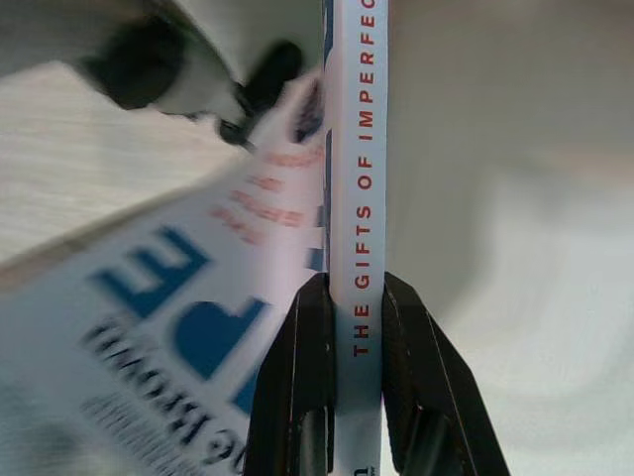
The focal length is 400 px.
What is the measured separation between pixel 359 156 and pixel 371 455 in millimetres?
62

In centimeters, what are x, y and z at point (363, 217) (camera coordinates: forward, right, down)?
(8.2, 0.9, -0.3)

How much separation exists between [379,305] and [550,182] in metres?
0.129

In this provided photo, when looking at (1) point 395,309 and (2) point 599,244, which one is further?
(2) point 599,244

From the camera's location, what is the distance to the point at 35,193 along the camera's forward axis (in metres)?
0.901

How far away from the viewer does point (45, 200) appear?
0.897 metres

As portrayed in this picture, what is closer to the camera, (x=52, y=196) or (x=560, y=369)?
(x=560, y=369)

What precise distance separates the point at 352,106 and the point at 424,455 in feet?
0.215

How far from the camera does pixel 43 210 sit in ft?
2.948

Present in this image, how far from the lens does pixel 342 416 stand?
0.082 m

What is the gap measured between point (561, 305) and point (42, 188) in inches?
40.39

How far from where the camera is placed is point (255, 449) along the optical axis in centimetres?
5.9

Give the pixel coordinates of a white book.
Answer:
(359, 148)

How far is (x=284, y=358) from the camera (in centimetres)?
7.1

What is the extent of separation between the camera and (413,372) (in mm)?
68

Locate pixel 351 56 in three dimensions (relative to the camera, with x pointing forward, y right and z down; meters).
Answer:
(0.082, 0.007, -0.036)

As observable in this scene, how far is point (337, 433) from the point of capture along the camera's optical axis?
8.2 centimetres

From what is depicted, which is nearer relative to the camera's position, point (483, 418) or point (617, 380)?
point (483, 418)
